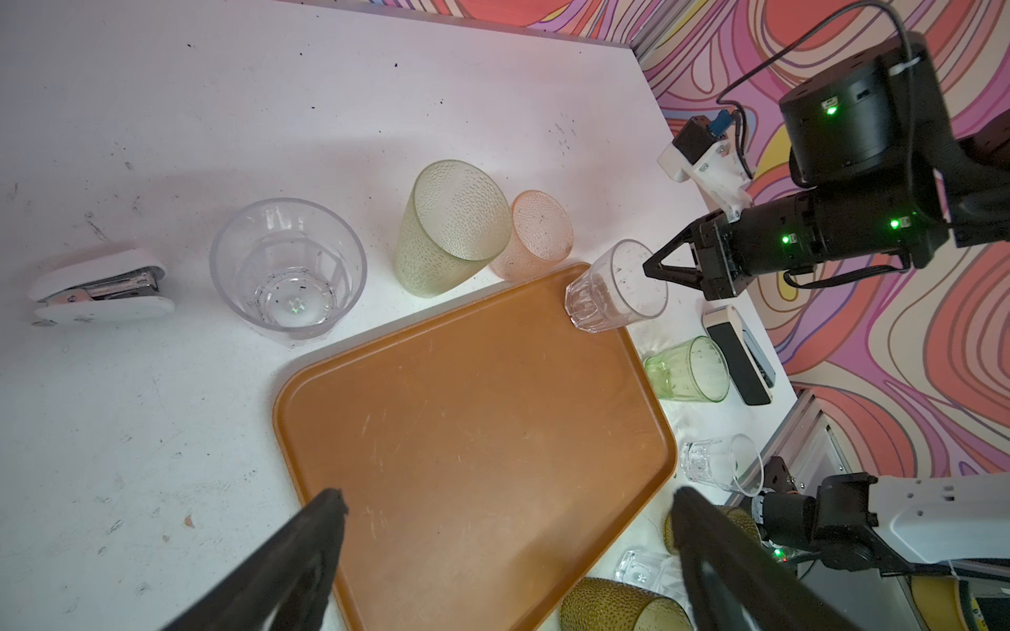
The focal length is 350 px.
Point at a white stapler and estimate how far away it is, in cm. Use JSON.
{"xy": [100, 290], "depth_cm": 22.2}
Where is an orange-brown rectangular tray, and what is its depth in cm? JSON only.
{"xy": [485, 428], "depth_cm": 34.0}
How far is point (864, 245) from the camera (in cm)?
25.1
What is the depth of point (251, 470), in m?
0.25
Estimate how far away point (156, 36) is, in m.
0.29
